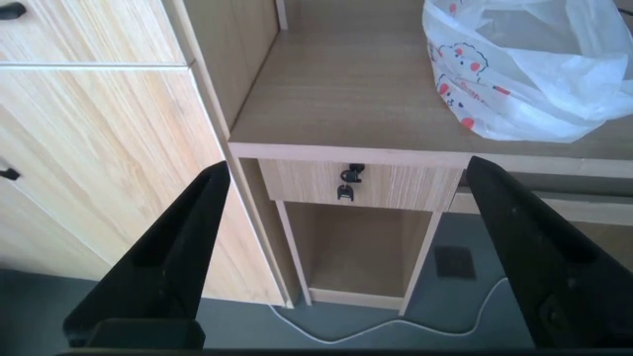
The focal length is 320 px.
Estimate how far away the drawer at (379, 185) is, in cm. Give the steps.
Real size ≈ 28.7 cm
Edge pixels: (264, 179), (454, 190)
Size in the image = sqrt((454 - 264)^2 + (190 - 179)^2) = 190 px
Depth = focal length * real size / size in the image = 320 * 28.7 / 190 = 48.3 cm
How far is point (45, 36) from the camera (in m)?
0.353
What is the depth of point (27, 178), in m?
0.566
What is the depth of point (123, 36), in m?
0.341
